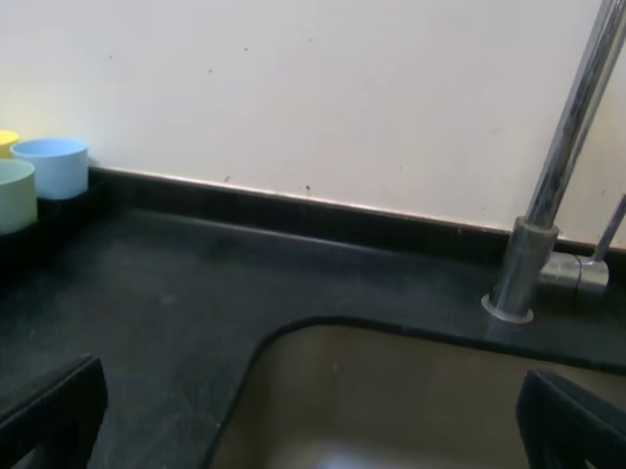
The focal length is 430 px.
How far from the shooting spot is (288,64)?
45.0 centimetres

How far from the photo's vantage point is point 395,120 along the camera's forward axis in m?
0.456

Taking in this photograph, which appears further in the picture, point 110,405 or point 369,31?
point 369,31

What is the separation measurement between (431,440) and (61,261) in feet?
1.204

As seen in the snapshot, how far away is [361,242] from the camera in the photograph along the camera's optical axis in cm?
49.6

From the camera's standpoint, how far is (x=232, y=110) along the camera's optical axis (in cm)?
48.0

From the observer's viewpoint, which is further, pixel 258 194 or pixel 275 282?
pixel 258 194

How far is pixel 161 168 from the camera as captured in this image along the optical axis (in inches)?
20.61

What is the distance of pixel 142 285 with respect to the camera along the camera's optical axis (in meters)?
0.395

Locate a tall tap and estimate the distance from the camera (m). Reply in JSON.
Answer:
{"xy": [564, 150], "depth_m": 0.340}

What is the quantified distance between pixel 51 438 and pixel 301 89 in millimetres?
428

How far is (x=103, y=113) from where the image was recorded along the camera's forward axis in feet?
1.663

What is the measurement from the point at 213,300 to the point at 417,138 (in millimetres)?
270

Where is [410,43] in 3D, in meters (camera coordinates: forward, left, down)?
(0.422, -0.096, -0.189)

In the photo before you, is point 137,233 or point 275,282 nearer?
point 275,282

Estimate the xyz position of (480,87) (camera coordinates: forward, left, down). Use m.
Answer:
(0.428, -0.169, -0.148)

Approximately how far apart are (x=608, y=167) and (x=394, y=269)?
0.243 metres

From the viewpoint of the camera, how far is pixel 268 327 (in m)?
0.355
